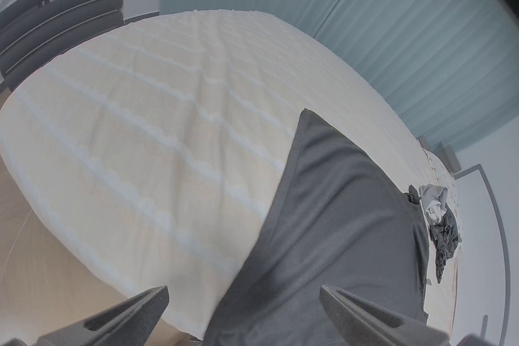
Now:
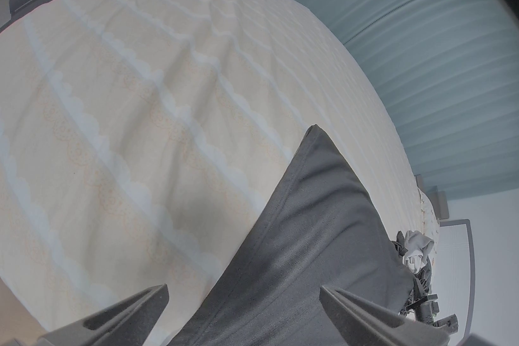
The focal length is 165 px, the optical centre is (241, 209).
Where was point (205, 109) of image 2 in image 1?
[226, 113]
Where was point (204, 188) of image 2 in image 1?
[240, 159]
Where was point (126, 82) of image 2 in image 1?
[170, 103]
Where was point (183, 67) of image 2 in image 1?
[203, 89]
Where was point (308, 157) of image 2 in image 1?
[305, 132]
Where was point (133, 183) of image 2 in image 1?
[195, 160]
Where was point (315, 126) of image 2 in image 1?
[305, 109]
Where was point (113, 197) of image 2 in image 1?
[184, 170]
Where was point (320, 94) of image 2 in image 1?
[303, 86]
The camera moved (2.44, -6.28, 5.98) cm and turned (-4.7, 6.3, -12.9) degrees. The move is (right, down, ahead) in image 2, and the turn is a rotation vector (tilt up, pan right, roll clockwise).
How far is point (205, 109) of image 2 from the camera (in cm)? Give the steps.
Same point in image 1: (226, 113)
Lens distortion: too large to triangulate
Estimated depth ~ 14.3 cm
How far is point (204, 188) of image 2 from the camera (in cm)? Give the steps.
Same point in image 1: (240, 159)
Lens distortion: small
Without the rotation = (240, 159) rotated by (4.7, -6.3, 12.9) degrees = (235, 143)
Parallax in y = 143 - 188 = -45 px
Pixels from centre = 143 - 209 = -66 px
Depth = (focal length * move down - pixels from centre * move ahead) / parallax = (165 * (-6.28) - (-66) * 5.98) / (-45) = (-1036.2 - (-394.68)) / (-45) = -641.52 / (-45) = 14.3 cm
